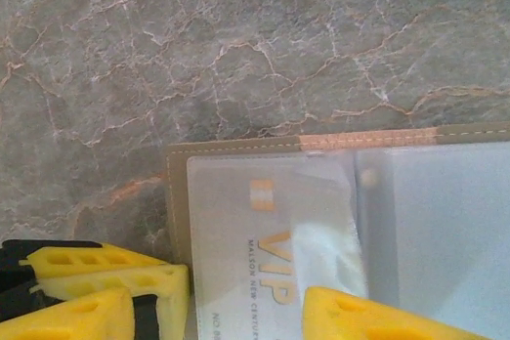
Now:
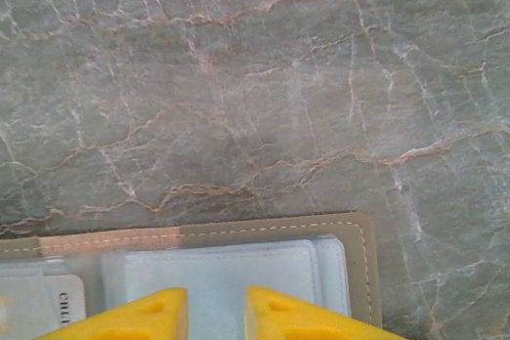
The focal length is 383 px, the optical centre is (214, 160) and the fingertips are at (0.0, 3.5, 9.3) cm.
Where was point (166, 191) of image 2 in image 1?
[421, 95]
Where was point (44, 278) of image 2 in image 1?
[305, 168]
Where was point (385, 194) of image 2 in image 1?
out of view
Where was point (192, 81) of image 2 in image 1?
out of view
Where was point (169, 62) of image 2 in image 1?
out of view
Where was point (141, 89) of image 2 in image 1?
out of view
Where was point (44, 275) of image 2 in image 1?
[304, 165]
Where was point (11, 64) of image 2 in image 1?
out of view
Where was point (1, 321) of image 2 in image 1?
[268, 201]
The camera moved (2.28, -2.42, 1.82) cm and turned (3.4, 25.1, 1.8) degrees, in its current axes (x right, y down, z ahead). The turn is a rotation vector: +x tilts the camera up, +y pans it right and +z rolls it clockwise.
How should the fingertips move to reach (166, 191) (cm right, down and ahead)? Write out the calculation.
In image 1: (421, 95)
Lens distortion: small
With the camera's turn undone = (421, 95) rotated by (-3.4, -25.1, -1.8) degrees = (234, 122)
Parallax in y = 122 - 191 = -69 px
Pixels from centre = 122 - 160 = -38 px
Depth = (focal length × move down - pixels from centre × move ahead) / parallax = (383 × (-2.42) - (-38) × 1.82) / (-69) = (-926.86 - (-69.16)) / (-69) = -857.7 / (-69) = 12.4 cm
Right of the camera = (x - centre x) × depth / focal length = (166 - 214) × 12.4 / 383 = -1.6 cm
Down from the camera = (y - centre y) × depth / focal length = (191 - 160) × 12.4 / 383 = 1.0 cm
From the fingertips = (right, down, depth) - fingertips = (-1.6, 1.0, 12.4) - (0.0, 3.5, 9.3) = (-1.6, -2.5, 3.1) cm
Would the fingertips close on that exact spot? no
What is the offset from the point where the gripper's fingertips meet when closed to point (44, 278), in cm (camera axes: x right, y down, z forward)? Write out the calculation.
In image 1: (305, 168)
Lens distortion: small
With the camera's turn undone = (305, 168) rotated by (-3.4, -25.1, -1.8) degrees = (135, 191)
Parallax in x = 135 - 44 = 91 px
Pixels from centre = 135 - 214 = -79 px
Depth = (focal length × move right - pixels from centre × move ahead) / parallax = (383 × 2.28 - (-79) × 1.82) / 91 = (873.24 - (-143.78)) / 91 = 1017.02 / 91 = 11.2 cm
Right of the camera = (x - centre x) × depth / focal length = (44 - 214) × 11.2 / 383 = -5.0 cm
Down from the camera = (y - centre y) × depth / focal length = (278 - 160) × 11.2 / 383 = 3.5 cm
From the fingertips = (right, down, depth) - fingertips = (-5.0, 3.5, 11.2) - (0.0, 3.5, 9.3) = (-5.0, 0.0, 1.9) cm
Would the fingertips close on that exact spot? no
